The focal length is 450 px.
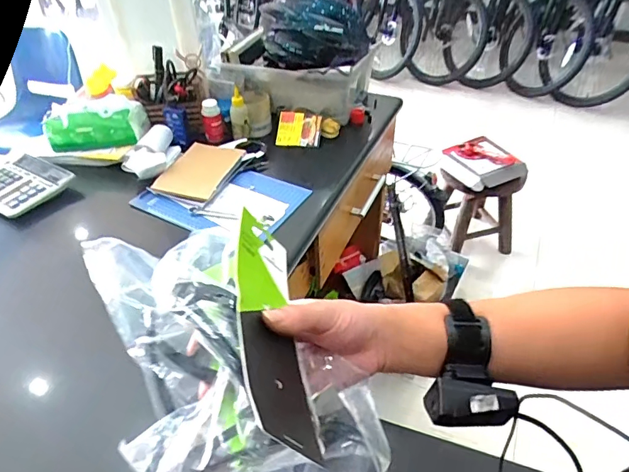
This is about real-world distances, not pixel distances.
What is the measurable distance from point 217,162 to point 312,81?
308 mm

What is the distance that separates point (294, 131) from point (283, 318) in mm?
868

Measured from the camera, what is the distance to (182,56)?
3.566 ft

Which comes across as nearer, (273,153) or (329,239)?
(273,153)

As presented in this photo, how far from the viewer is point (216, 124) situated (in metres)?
1.110

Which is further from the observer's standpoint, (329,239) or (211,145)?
(329,239)

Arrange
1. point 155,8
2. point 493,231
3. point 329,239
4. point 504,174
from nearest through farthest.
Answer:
point 155,8
point 329,239
point 504,174
point 493,231

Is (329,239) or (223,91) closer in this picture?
(223,91)

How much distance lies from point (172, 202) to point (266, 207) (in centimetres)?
19.4

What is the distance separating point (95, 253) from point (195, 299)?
0.094m

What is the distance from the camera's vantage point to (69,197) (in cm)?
98.7

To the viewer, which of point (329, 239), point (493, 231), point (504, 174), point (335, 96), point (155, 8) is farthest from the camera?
point (493, 231)

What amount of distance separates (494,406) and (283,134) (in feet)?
2.899

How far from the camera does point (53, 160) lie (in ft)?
3.381

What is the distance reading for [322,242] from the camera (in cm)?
153.2

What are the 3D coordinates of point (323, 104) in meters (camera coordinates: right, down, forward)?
(0.024, -0.342, 1.174)

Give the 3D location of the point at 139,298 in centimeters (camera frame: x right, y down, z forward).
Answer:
(-11.7, 4.2, 30.2)

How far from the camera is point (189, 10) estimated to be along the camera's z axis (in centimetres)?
104.6

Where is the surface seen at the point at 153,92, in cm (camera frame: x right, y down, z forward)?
(-39.1, -34.8, 109.7)

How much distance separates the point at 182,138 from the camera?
3.616 feet

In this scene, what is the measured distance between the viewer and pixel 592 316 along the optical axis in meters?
0.384

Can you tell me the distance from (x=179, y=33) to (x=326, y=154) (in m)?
0.445

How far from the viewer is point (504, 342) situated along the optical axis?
0.385 metres
